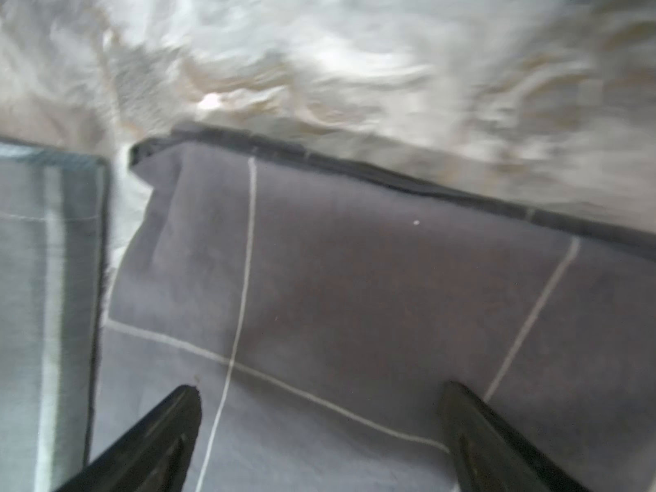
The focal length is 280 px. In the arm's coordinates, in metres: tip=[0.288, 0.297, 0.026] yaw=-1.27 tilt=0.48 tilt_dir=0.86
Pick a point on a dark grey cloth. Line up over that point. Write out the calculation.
Dark grey cloth: at (357, 291)
Going straight down, the gripper lands at: (338, 382)
Gap right in the picture ≈ 0.006 m
Gap up in the picture ≈ 0.034 m
Picture right, in the arm's axes = (cos(yaw), sin(yaw)) = (cos(-1.27), sin(-1.27)) = (0.296, -0.955)
Picture up, in the arm's axes = (-sin(yaw), cos(yaw)) = (0.955, 0.296)
Move = gap right · picture right + gap up · picture up = 0.006 · (0.296, -0.955) + 0.034 · (0.955, 0.296) = (0.034, 0.004) m
Target = tip + move = (0.288, 0.297) + (0.034, 0.004) = (0.322, 0.301) m
Length of the move = √(0.034² + 0.004²) = 0.034 m
Already lined up (within 0.02 m)? 0.034 ≥ 0.02, so no
